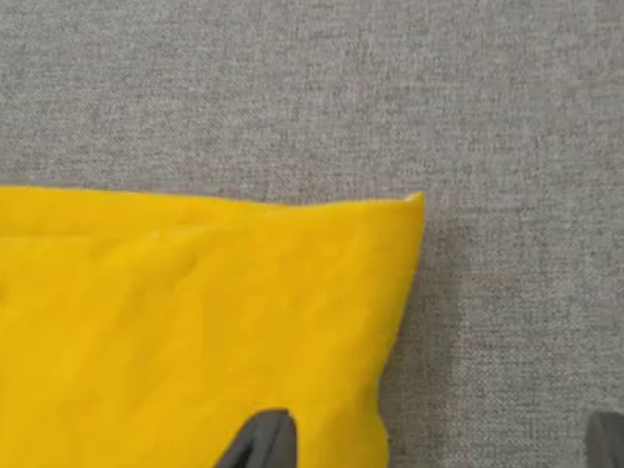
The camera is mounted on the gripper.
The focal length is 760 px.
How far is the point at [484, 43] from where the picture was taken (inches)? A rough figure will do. 8 inches.
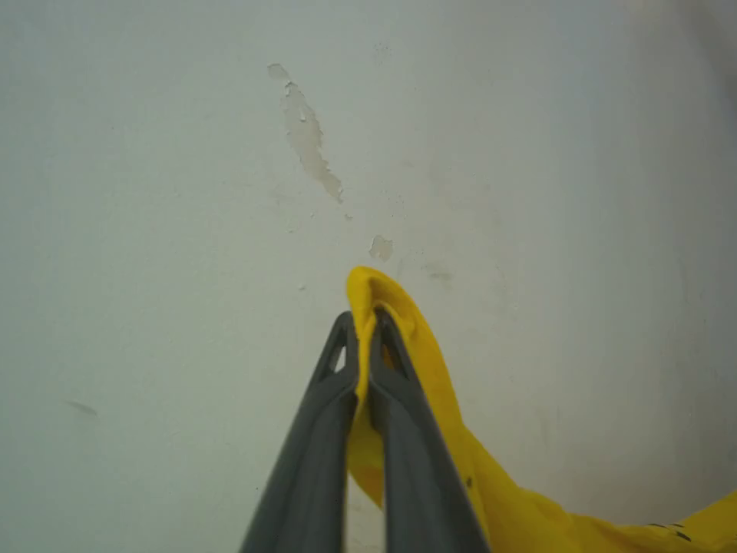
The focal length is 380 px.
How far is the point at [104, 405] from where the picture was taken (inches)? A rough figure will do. 10 inches.
